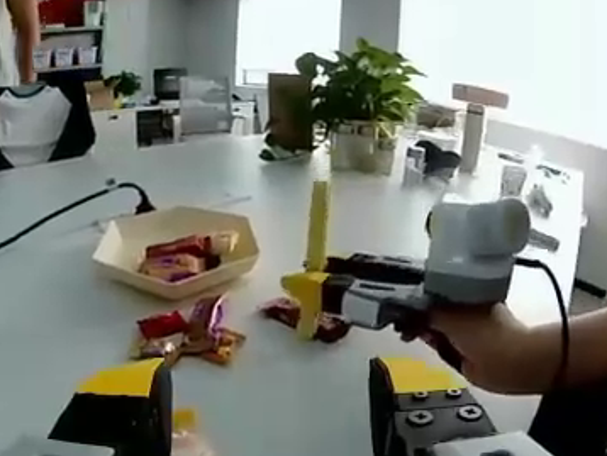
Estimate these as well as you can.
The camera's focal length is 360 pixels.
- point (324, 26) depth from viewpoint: 291 centimetres.
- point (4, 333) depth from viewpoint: 25 centimetres.
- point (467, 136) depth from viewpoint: 105 centimetres.
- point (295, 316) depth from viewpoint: 34 centimetres.
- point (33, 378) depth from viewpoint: 21 centimetres.
